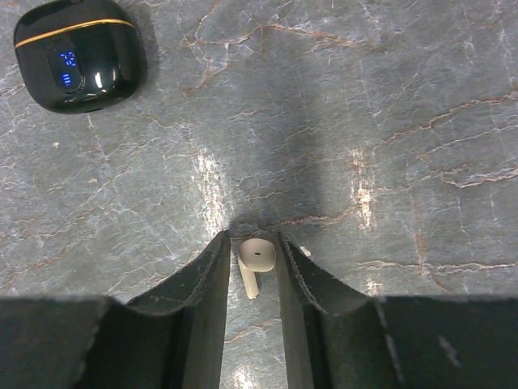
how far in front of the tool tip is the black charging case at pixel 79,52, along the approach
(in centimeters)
Estimated 4.7 centimeters.
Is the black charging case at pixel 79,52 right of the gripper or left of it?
I'm going with left.
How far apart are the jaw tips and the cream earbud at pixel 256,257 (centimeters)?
About 0.8 centimeters.
